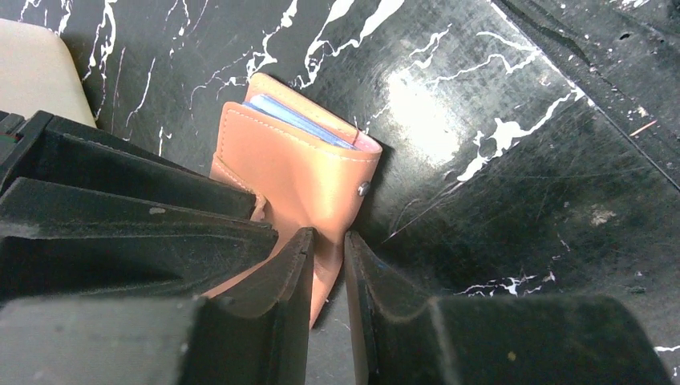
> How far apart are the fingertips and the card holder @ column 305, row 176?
Around 0.029 meters, I'd say.
